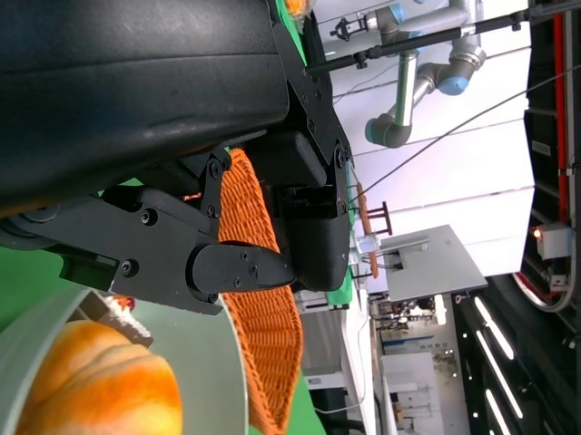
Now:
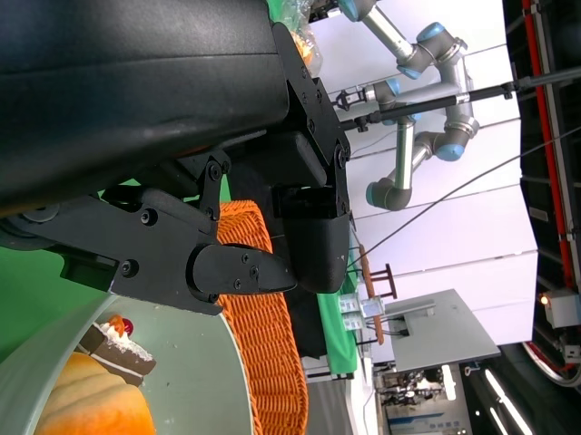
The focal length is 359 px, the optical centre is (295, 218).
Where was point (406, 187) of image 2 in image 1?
[406, 123]
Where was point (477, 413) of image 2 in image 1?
[465, 336]
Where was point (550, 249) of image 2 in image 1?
[548, 183]
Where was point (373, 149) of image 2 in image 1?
[373, 83]
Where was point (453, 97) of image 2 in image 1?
[458, 29]
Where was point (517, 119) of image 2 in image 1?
[528, 47]
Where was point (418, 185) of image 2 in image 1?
[419, 120]
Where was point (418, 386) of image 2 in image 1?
[411, 313]
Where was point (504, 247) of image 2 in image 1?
[501, 183]
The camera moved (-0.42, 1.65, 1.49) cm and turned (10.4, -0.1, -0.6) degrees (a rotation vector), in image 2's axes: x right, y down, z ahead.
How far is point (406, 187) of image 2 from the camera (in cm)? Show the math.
Same point in image 1: (406, 123)
Lens distortion: small
Without the rotation = (406, 123) rotated by (-10.4, 0.1, 0.6) degrees = (404, 191)
Disparity in y = 191 - 187 = 4 px, too small to triangulate
Depth by eye ~ 149.1 cm
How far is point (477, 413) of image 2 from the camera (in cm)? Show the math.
Same point in image 1: (465, 336)
Lens distortion: small
Without the rotation = (465, 336) rotated by (-10.4, 0.1, 0.6) degrees = (478, 416)
Disparity in y = 416 - 413 = 3 px, too small to triangulate
Depth by eye ~ 484.6 cm
